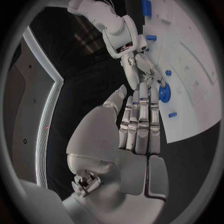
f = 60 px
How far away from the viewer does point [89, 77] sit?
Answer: approx. 1.028 m
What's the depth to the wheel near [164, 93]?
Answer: approx. 0.163 m
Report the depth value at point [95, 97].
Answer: approx. 0.835 m
